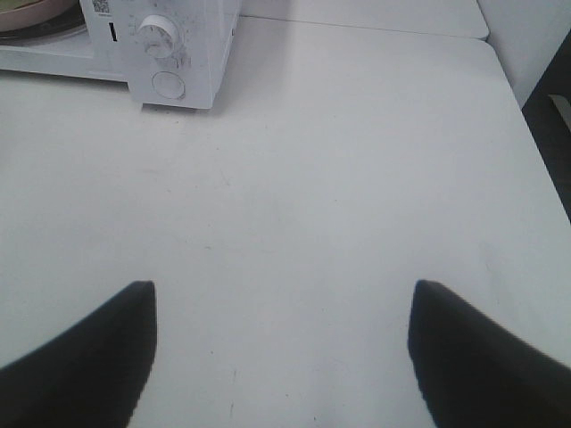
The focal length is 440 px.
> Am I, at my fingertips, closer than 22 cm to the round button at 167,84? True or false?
false
